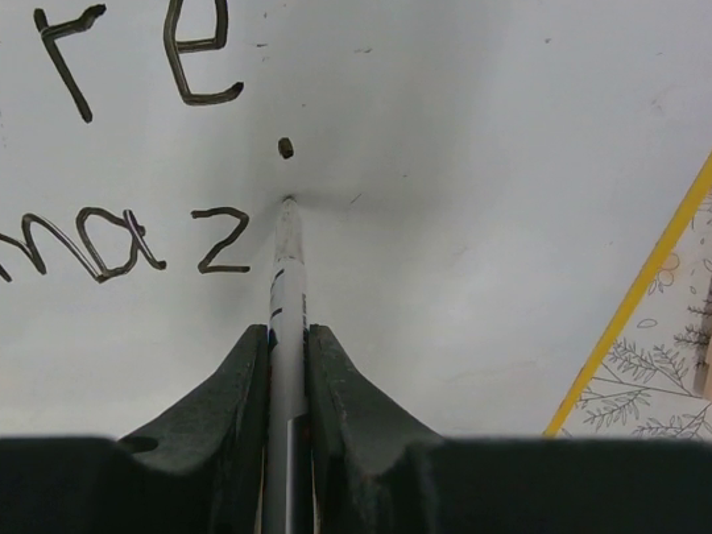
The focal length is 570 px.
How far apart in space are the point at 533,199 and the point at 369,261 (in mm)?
60

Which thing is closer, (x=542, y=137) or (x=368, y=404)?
(x=368, y=404)

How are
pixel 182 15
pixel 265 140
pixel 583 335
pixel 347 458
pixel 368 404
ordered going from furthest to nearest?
pixel 583 335
pixel 265 140
pixel 182 15
pixel 368 404
pixel 347 458

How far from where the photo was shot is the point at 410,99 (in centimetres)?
17.1

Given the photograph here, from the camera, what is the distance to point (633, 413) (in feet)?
1.14

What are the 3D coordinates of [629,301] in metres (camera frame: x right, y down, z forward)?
(0.108, 0.014, 0.241)

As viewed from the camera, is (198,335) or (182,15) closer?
(182,15)

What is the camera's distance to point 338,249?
0.21 meters

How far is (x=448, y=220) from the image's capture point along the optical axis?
20.4 cm

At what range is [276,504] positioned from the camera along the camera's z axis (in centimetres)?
9.3

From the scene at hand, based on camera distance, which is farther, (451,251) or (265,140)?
(451,251)

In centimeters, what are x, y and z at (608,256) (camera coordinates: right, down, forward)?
(9.3, -0.4, 22.4)

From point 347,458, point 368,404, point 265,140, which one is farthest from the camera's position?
point 265,140

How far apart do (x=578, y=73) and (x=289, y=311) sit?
0.11m

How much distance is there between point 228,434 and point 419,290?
0.16 m

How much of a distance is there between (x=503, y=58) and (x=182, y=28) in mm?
89

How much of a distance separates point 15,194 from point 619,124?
0.19 meters

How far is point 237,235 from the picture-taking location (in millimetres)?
197

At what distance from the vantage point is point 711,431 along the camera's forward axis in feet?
1.16

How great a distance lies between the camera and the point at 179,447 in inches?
2.77

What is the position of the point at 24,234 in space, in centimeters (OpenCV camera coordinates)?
(-11.5, -1.1, 18.6)

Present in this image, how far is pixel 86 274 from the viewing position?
201mm

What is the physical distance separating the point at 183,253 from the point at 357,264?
64 millimetres
